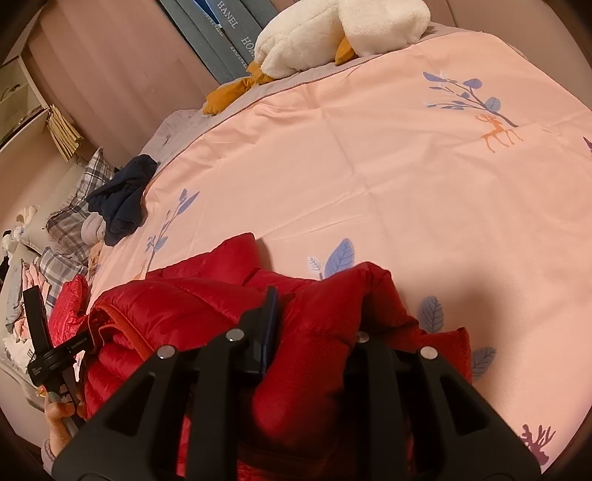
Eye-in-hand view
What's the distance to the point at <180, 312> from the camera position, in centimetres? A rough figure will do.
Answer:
About 12cm from the camera.
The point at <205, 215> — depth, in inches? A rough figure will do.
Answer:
It's 14in away.
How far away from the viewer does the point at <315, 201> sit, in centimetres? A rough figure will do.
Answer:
I'd say 24cm.
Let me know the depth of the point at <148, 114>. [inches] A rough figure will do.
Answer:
Looks like 39in.
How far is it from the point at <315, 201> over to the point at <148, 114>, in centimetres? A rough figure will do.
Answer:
They're about 135cm apart.
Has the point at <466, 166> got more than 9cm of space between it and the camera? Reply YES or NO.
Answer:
YES
